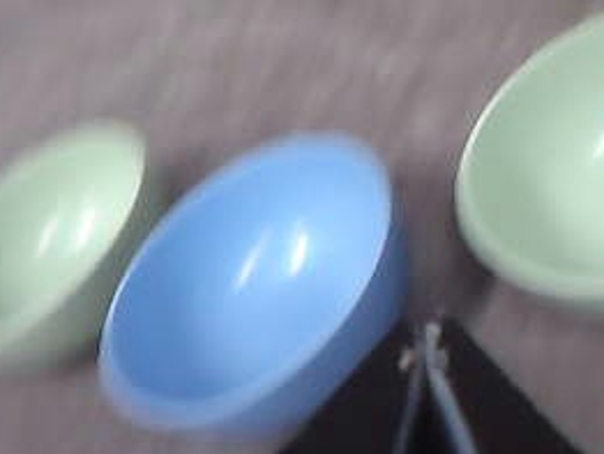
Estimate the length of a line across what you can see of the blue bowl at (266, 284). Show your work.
Physical size ≈ 13.3 cm
Edges: (134, 418), (384, 169)
Apparent size = √((384 − 134)² + (418 − 169)²) = 353 px
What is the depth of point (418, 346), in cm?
12.0
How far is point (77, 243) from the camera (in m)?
0.570
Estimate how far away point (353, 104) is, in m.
0.555
